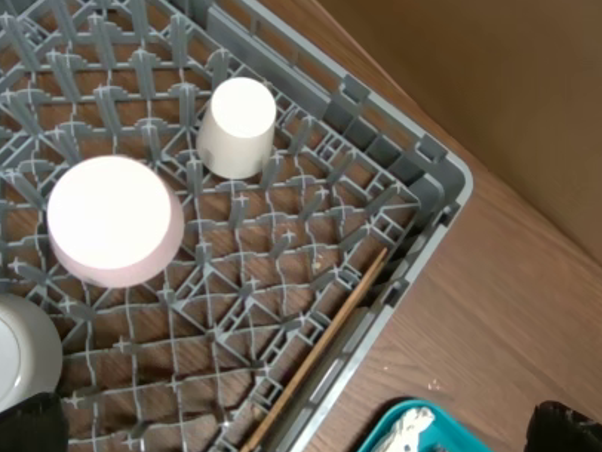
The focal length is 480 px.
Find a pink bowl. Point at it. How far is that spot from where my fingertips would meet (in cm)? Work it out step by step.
Where the fingertips would meet: at (294, 420), depth ≈ 9.5 cm
Pink bowl: at (114, 209), depth ≈ 40.1 cm
Forward = object depth - fingertip depth = 40.1 - 9.5 = 30.6 cm
Right of the fingertips ≈ -15.2 cm
Down from the fingertips ≈ -6.8 cm
Distance = sqrt(forward^2 + right^2 + down^2) = sqrt(30.6^2 + (-15.2)^2 + (-6.8)^2) = 34.8 cm
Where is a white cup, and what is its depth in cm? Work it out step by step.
Position in the image: (236, 132)
Opposite edges: (204, 117), (271, 139)
Size in the image = sqrt((271 - 204)^2 + (139 - 117)^2) = 71 px
Physical size ≈ 6.3 cm
Depth = focal length * physical size / size in the image = 480 * 6.3 / 71 = 42.6 cm
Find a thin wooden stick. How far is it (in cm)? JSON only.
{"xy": [368, 277], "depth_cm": 50.9}
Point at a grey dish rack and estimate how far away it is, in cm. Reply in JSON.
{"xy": [68, 70], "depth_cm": 48.0}
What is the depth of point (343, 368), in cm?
40.8
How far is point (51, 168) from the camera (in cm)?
47.8
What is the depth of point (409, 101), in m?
0.603
